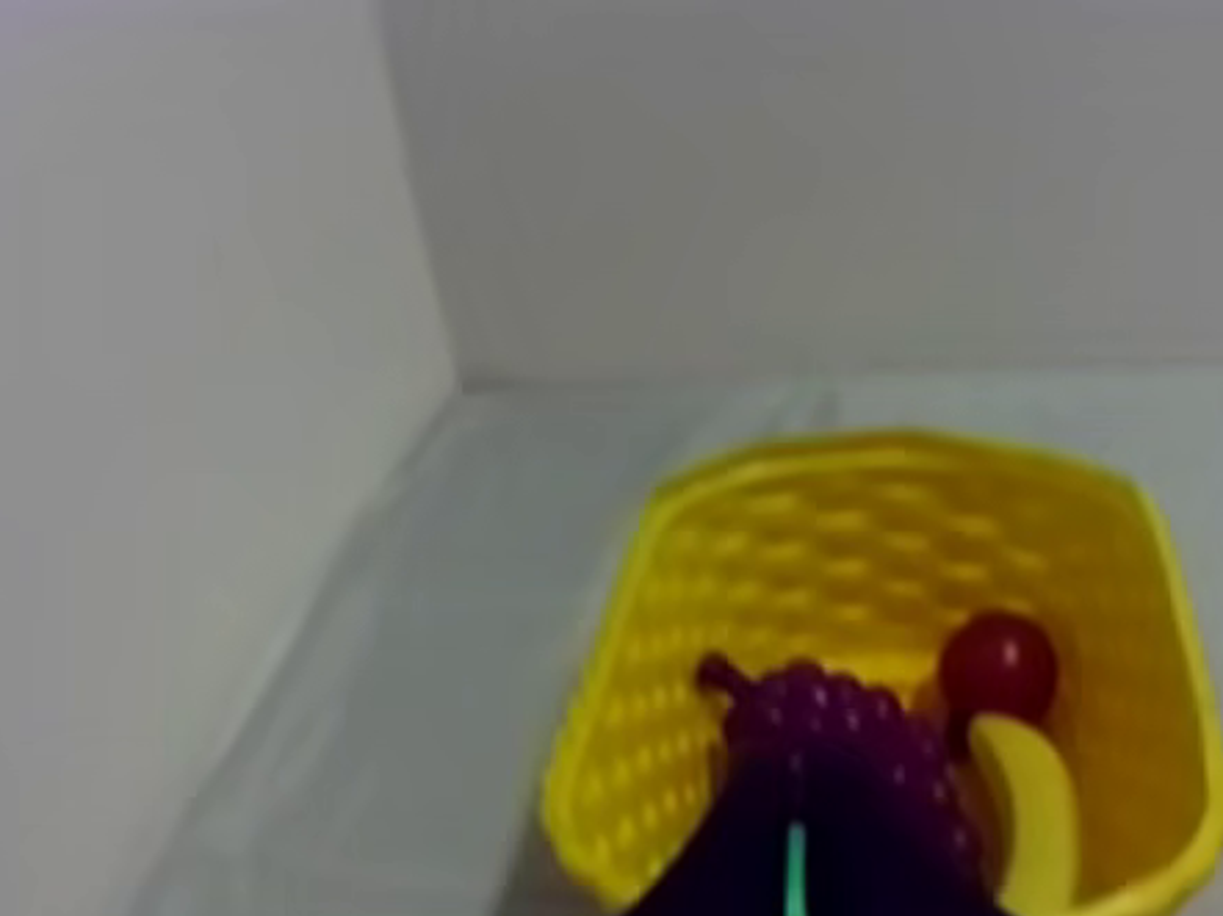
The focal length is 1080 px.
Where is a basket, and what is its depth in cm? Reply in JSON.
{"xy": [670, 665], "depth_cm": 41.0}
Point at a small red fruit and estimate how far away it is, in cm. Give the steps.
Location: (997, 665)
Opposite edges: (945, 697), (1054, 649)
Apparent span = sqrt((1054 - 945)**2 + (697 - 649)**2) = 119 px
Physical span ~ 4.9 cm
Depth = focal length * physical span / apparent span = 1080 * 4.9 / 119 = 44.5 cm
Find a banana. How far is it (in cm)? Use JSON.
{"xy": [1033, 806], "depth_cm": 35.5}
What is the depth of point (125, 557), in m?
0.44
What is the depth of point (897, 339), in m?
0.72
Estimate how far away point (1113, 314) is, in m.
0.69
